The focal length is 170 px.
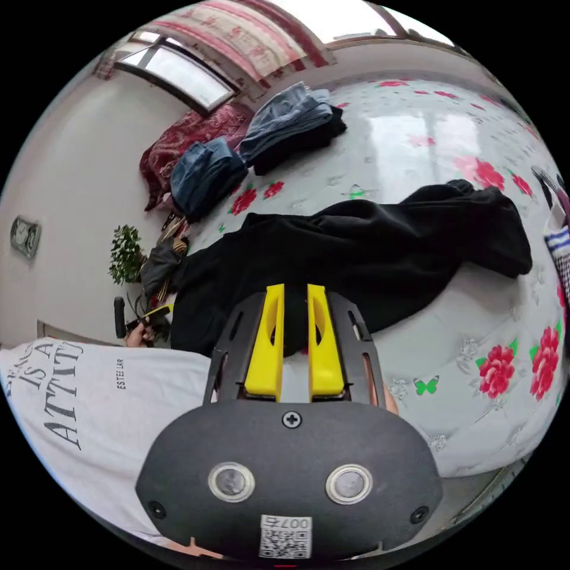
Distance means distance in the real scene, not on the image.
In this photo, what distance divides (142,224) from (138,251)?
1.838ft

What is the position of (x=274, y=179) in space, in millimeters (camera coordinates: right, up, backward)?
(-44, 421, -547)

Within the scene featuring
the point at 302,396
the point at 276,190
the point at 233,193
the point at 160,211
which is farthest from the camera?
the point at 160,211

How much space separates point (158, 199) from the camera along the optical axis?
1165mm

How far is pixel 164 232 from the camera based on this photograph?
3.683 ft

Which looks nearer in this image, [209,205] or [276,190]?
[276,190]

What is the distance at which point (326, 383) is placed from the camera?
0.197 feet

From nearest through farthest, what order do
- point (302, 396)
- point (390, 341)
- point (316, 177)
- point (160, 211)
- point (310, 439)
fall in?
point (310, 439)
point (390, 341)
point (302, 396)
point (316, 177)
point (160, 211)

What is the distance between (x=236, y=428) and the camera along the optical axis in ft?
0.135

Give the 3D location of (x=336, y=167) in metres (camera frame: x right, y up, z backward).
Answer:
(0.144, 0.350, -0.387)

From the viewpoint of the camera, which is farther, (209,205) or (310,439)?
(209,205)

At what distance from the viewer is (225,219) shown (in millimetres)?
654

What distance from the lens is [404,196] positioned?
10.12 inches

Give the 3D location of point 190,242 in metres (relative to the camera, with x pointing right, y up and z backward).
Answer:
(-0.537, 0.273, -0.833)

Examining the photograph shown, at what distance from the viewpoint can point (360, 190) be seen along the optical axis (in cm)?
32.2

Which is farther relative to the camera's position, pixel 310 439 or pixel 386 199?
pixel 386 199

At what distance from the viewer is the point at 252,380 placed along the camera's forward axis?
62 millimetres

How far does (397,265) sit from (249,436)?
270 mm

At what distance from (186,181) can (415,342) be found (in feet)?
3.165

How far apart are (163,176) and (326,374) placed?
1696 mm

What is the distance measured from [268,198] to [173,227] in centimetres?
98.5

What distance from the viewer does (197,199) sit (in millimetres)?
676

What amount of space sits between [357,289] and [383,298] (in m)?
0.044
